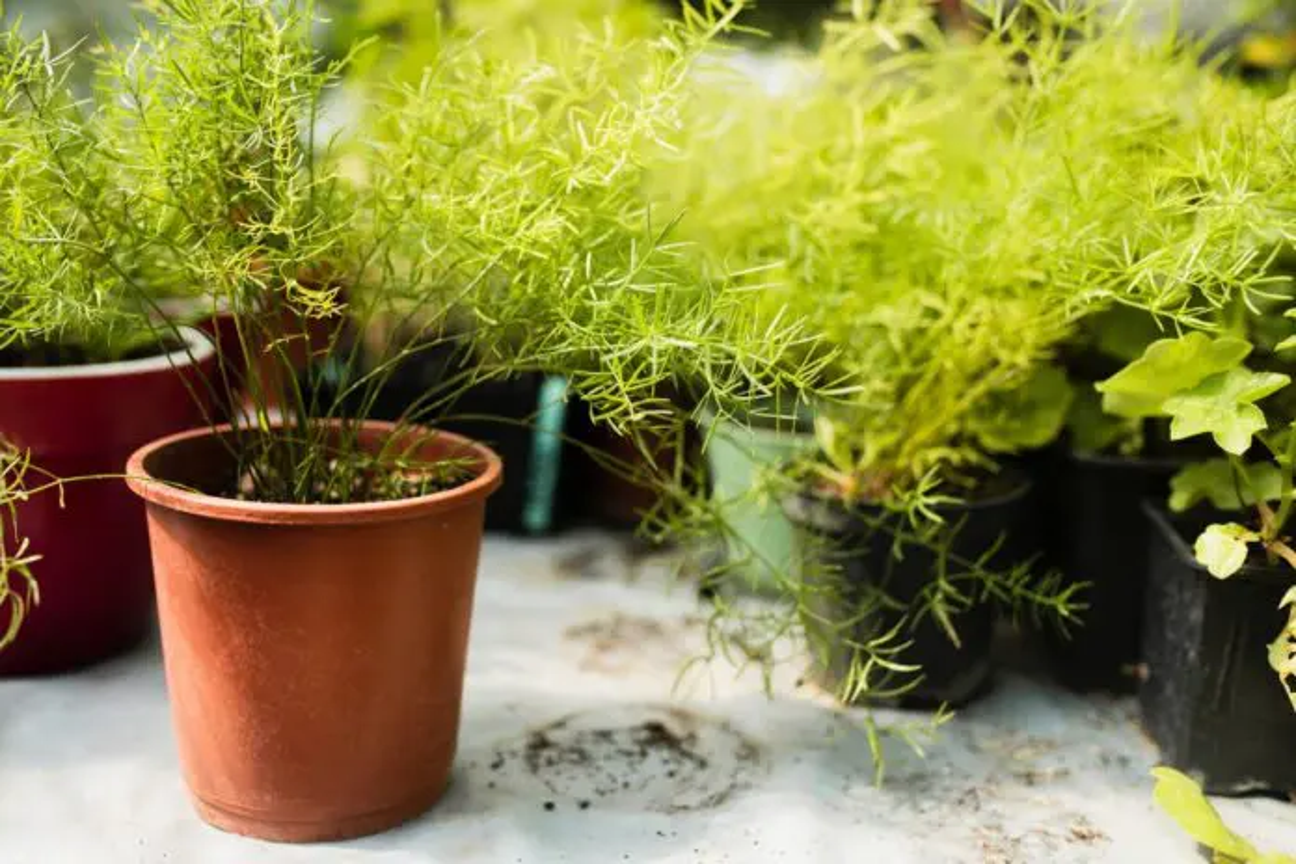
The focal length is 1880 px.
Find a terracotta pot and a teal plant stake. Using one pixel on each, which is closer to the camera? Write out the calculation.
Terracotta pot: pixel (313, 641), depth ≈ 66.2 cm
Teal plant stake: pixel (546, 455), depth ≈ 100.6 cm
Comparison: 66.2 < 100.6
Answer: terracotta pot
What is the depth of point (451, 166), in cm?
68.7
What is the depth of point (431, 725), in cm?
69.4
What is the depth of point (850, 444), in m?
0.831
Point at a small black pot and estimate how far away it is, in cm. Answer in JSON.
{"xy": [902, 580], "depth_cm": 79.2}
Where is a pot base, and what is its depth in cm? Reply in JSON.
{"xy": [315, 825], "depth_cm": 67.8}
